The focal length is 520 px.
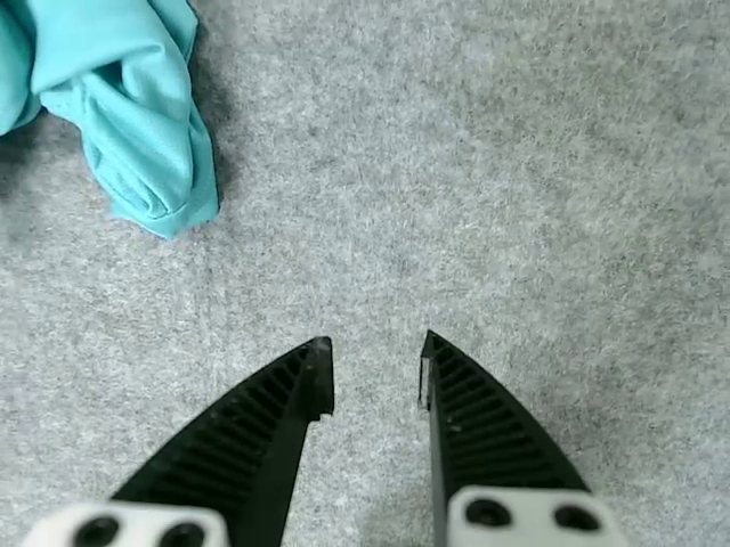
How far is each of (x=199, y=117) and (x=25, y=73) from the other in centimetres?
6.2

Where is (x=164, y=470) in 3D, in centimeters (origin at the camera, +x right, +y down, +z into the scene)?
(-3.0, 3.3, 8.5)

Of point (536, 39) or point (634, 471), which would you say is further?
point (634, 471)

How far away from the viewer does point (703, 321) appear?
0.796 ft

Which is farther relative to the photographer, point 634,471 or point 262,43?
point 634,471

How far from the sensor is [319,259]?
0.780 ft

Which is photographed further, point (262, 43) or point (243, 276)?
point (243, 276)

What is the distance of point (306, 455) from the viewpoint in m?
0.270

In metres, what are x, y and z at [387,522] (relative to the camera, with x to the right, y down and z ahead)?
(0.019, 0.137, 0.280)

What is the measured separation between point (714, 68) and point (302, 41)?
16.7 centimetres

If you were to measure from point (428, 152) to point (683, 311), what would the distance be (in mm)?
141

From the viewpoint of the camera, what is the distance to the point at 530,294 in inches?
9.47

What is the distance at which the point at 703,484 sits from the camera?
270 millimetres

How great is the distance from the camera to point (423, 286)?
240mm

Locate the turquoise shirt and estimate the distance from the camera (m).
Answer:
(127, 103), 0.182 m

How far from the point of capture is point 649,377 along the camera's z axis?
25.2 centimetres

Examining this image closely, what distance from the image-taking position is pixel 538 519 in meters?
0.071

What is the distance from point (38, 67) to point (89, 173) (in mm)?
52
